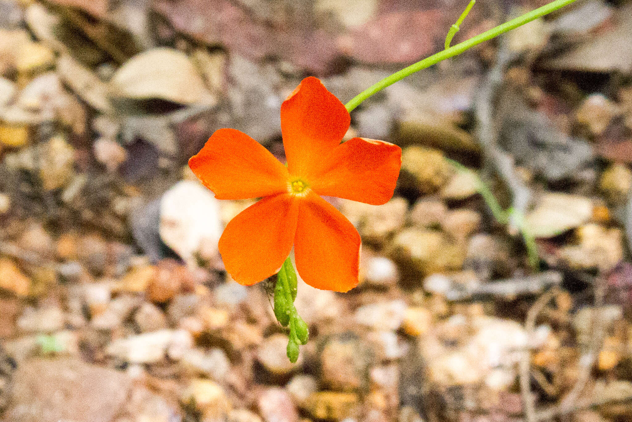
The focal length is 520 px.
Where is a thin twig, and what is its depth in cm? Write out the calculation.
Position in the image: (501, 156)
Edge pixels: (501, 40), (533, 266)
Size in pixels = sqrt((533 - 501)**2 + (266 - 40)**2) = 228 px
Real size ~ 6.3 cm
Distance from the camera = focal length * real size / size in pixels = 520 * 6.3 / 228 = 14.4 cm
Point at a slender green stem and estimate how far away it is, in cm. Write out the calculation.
Position in the image: (504, 214)
Edge pixels: (448, 158), (539, 263)
Size in pixels = sqrt((539 - 448)**2 + (263 - 158)**2) = 139 px
Real size ~ 3.7 cm
Distance from the camera = focal length * real size / size in pixels = 520 * 3.7 / 139 = 13.8 cm
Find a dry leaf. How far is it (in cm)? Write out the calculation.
Position in the image: (160, 78)
Edge pixels: (116, 73), (214, 97)
Size in pixels = sqrt((214 - 116)**2 + (97 - 73)**2) = 101 px
Real size ~ 2.9 cm
Distance from the camera = focal length * real size / size in pixels = 520 * 2.9 / 101 = 14.9 cm
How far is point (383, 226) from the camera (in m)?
0.136
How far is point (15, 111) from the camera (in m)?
0.139
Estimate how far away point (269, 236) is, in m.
0.071
